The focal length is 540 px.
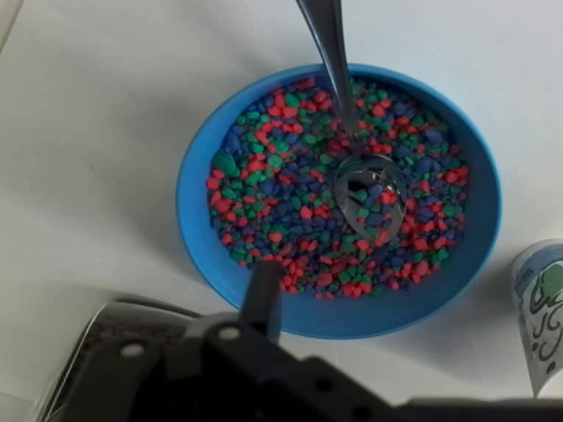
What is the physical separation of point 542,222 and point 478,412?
0.299 m

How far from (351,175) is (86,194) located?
0.184 meters

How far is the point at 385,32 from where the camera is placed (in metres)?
0.297

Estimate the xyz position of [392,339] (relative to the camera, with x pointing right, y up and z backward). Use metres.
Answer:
(0.089, -0.103, -0.424)

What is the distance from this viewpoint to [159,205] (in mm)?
373

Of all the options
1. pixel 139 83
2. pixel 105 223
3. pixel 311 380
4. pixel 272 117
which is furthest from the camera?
pixel 105 223

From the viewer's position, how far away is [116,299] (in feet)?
1.397

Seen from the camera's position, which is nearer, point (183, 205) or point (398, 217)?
point (183, 205)

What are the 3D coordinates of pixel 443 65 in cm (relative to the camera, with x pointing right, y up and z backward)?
(9.2, 8.3, -30.3)

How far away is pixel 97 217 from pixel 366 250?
0.188 meters

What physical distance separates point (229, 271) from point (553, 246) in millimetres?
217

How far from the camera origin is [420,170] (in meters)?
0.294

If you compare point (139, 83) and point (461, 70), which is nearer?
point (461, 70)

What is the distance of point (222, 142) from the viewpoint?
0.299m

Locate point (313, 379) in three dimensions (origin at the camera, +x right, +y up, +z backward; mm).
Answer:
(5, -29, -91)

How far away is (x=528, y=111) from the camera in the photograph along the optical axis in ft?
1.023

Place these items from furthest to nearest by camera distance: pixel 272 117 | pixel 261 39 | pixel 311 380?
pixel 261 39
pixel 272 117
pixel 311 380

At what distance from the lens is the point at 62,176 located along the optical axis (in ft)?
1.209

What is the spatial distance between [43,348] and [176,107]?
259mm

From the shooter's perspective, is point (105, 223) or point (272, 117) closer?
point (272, 117)

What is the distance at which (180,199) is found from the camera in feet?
0.954

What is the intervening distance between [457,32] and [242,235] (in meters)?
0.168

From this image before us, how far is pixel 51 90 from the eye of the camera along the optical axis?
336 mm
